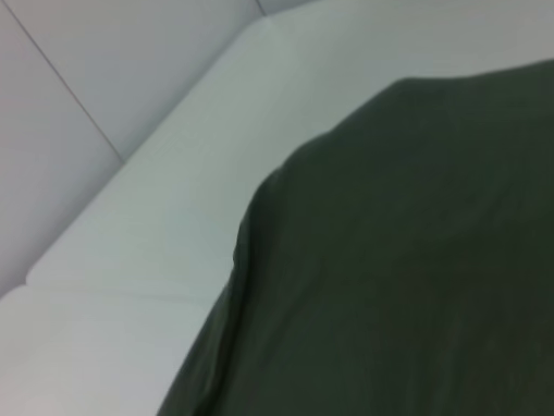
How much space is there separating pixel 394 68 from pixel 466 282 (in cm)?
36.0

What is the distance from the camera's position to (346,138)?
653 millimetres

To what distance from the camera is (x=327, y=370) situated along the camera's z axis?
17.19 inches

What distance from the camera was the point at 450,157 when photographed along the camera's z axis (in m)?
0.554

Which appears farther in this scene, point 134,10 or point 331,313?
point 134,10

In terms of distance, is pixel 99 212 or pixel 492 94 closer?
pixel 492 94

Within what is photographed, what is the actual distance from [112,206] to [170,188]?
0.308 feet

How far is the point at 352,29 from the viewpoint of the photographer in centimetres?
88.3

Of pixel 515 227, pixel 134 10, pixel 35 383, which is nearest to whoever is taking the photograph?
pixel 515 227

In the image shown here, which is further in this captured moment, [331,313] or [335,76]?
[335,76]

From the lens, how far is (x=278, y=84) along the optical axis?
0.865m

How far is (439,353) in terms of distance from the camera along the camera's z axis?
1.327ft

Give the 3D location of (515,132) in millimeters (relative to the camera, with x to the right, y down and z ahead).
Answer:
(191, -61, 539)

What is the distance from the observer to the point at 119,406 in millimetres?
519

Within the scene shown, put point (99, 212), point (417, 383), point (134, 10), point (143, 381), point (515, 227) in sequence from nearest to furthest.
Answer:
point (417, 383)
point (515, 227)
point (143, 381)
point (99, 212)
point (134, 10)

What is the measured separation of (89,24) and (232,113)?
0.237m

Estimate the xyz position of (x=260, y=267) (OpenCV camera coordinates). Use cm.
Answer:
(-1.4, 5.1, 56.2)

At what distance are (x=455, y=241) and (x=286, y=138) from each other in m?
0.301

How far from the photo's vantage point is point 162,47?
1.004 meters

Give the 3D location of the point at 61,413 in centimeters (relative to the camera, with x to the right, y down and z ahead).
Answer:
(-18.0, 17.2, 55.0)

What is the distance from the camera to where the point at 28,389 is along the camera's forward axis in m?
0.603

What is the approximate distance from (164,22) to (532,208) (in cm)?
70.3

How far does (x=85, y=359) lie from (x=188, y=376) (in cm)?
15.4
